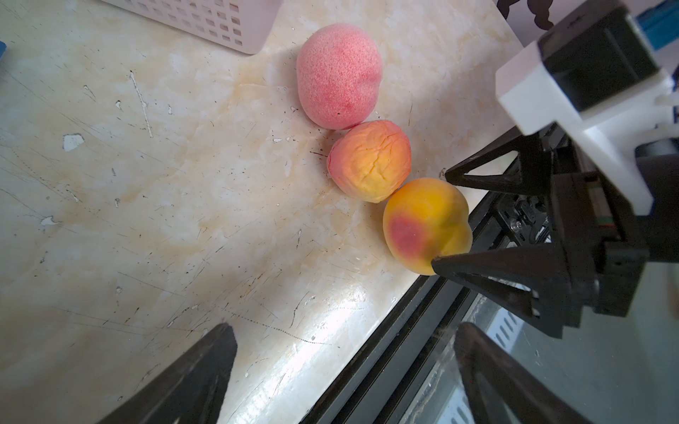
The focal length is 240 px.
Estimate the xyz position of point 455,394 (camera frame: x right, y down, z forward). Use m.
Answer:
(0.111, 0.174, 0.232)

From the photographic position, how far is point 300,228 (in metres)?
0.219

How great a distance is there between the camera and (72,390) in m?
0.143

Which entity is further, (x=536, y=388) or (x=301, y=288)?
(x=301, y=288)

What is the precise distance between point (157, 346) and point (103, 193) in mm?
109

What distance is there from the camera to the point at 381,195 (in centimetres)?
20.5

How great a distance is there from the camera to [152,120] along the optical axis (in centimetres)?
19.4

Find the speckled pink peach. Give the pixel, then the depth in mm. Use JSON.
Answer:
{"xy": [338, 75], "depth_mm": 189}

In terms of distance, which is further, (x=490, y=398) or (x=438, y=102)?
(x=438, y=102)

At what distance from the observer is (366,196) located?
0.208 meters

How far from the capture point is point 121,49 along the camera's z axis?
198 mm

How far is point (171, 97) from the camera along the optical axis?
20.4 cm

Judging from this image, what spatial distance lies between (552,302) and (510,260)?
2.7 centimetres

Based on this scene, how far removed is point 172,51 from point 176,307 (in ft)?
0.675

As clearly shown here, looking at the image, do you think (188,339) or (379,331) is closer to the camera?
(188,339)

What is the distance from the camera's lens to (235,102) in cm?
22.4

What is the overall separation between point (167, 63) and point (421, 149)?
0.911 ft

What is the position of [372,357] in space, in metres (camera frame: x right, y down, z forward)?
(0.028, 0.129, 0.214)
